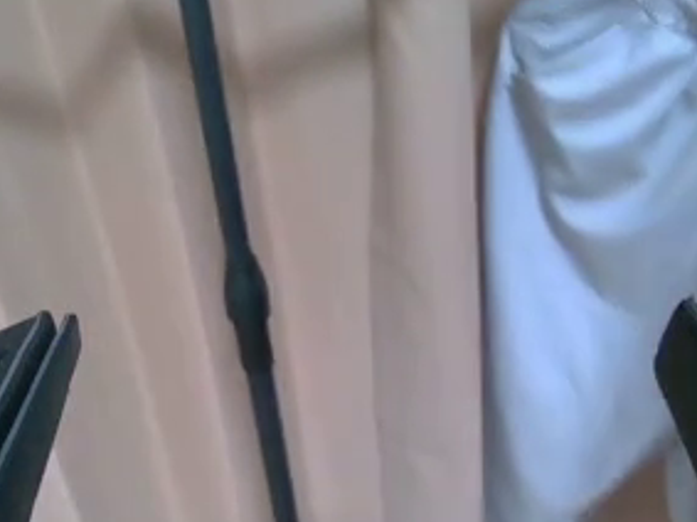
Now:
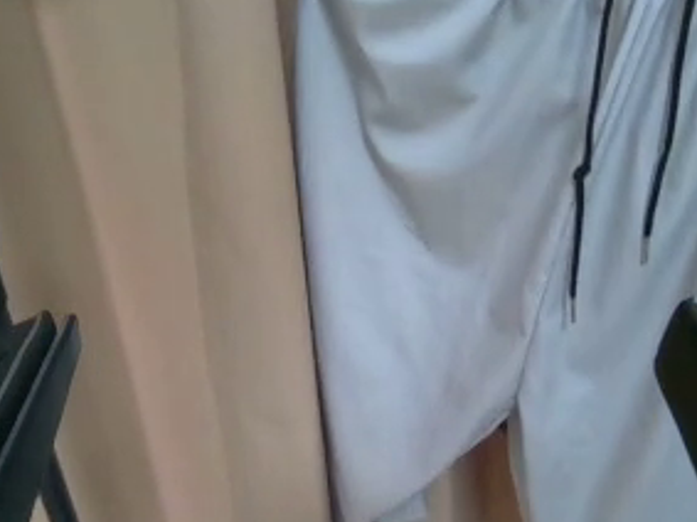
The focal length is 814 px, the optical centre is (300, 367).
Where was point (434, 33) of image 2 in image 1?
[614, 122]
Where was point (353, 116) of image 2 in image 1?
[534, 190]
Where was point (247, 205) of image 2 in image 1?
[437, 268]
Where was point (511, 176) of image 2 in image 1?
[679, 234]
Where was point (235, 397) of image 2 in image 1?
[403, 436]
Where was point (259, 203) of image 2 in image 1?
[448, 265]
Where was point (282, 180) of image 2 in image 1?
[468, 246]
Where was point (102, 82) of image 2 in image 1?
[307, 170]
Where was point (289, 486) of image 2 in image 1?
[449, 513]
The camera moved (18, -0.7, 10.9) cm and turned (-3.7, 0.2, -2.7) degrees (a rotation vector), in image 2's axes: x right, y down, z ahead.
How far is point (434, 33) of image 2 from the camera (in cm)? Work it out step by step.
Same point in image 1: (614, 122)
Lens distortion: small
Corrected for the turn = (614, 122) rotated by (3.7, -0.2, 2.7) degrees = (630, 79)
Disparity in x = 630 - 434 = 196 px
Pixels from centre = 630 - 300 = 330 px
Depth = (focal length * move right - pixels from centre * move ahead) / disparity = (814 * 18 - 330 * 10.9) / 196 = (14652 - 3597) / 196 = 11055 / 196 = 56.4 cm
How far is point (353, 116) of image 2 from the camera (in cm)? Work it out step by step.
Same point in image 1: (534, 190)
Lens distortion: small
Corrected for the turn = (534, 190) rotated by (3.7, -0.2, 2.7) degrees = (544, 146)
Disparity in x = 544 - 353 = 191 px
Pixels from centre = 544 - 300 = 244 px
Depth = (focal length * move right - pixels from centre * move ahead) / disparity = (814 * 18 - 244 * 10.9) / 191 = (14652 - 2659.6) / 191 = 11992.4 / 191 = 62.8 cm
